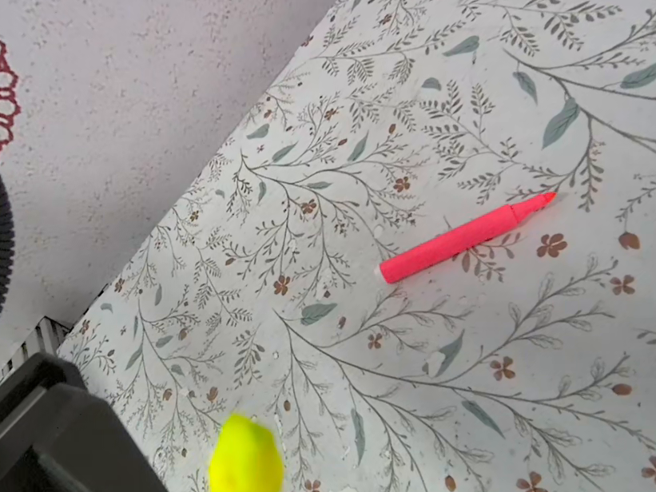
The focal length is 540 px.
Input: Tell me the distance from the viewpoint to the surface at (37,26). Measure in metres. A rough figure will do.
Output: roughly 0.54 m
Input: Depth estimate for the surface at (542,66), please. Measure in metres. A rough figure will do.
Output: roughly 0.43 m
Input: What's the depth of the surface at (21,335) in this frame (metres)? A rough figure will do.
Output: roughly 0.66 m
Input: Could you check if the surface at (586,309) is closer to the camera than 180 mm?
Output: no
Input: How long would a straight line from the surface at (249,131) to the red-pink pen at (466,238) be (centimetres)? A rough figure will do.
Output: roughly 32 cm
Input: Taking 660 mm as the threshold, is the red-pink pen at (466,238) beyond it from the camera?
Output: no
